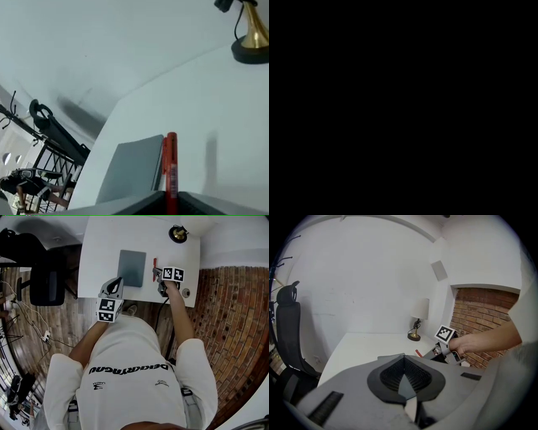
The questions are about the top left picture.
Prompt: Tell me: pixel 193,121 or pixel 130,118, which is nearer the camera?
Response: pixel 193,121

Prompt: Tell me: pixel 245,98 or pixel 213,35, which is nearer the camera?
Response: pixel 245,98

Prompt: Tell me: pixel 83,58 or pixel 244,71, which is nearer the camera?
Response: pixel 244,71

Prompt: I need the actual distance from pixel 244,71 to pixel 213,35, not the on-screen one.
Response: ~18.8cm

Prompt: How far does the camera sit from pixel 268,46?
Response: ~13.5cm

